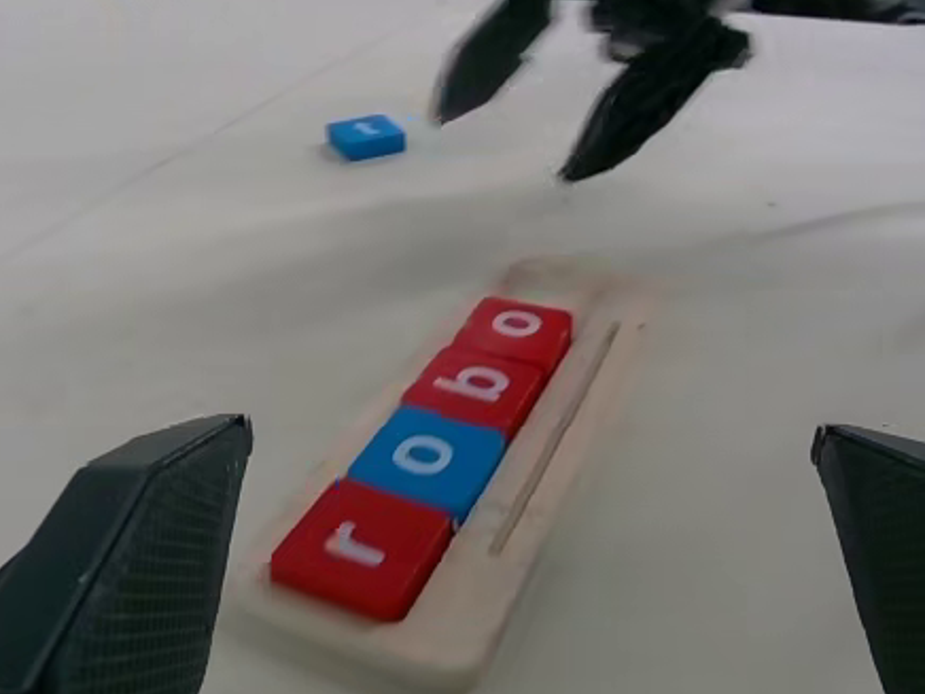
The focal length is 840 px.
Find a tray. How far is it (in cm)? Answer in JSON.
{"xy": [435, 635], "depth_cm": 17.6}
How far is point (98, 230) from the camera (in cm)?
35.1
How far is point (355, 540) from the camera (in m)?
0.189
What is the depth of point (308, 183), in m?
0.391
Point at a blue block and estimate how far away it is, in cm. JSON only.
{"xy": [365, 136], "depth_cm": 41.3}
